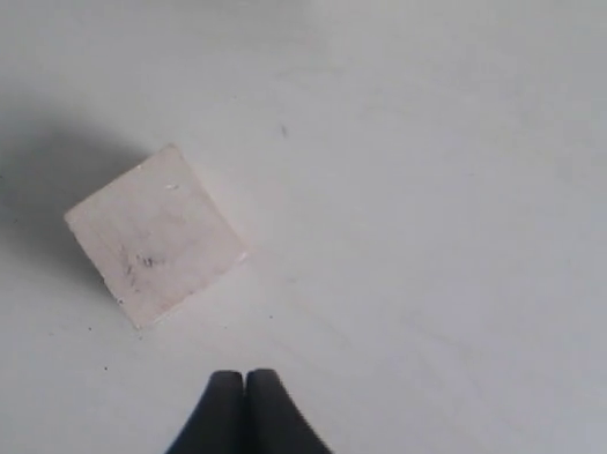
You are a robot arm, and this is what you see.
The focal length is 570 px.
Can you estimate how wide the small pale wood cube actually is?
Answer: About 0.037 meters.
